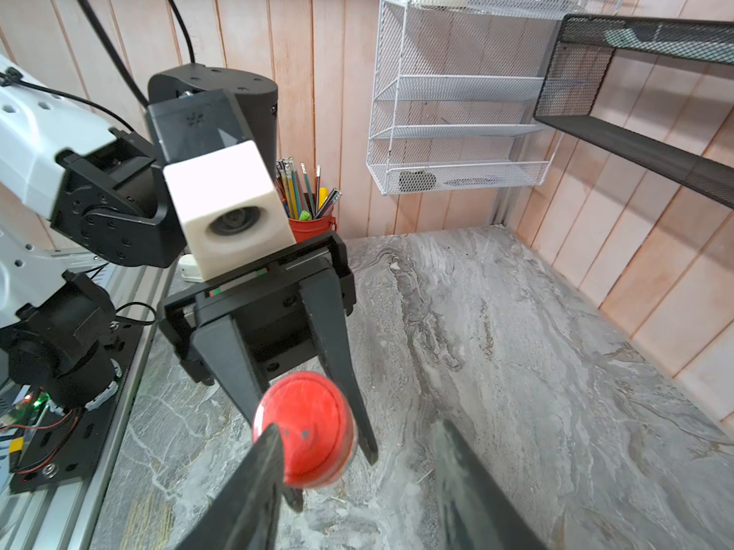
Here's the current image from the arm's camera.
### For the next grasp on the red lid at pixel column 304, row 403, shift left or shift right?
left

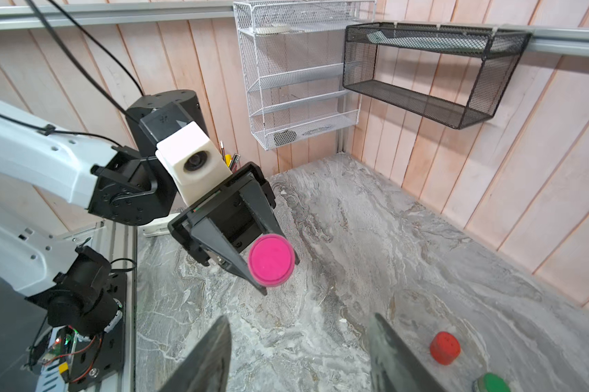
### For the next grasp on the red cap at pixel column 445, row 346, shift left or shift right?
right

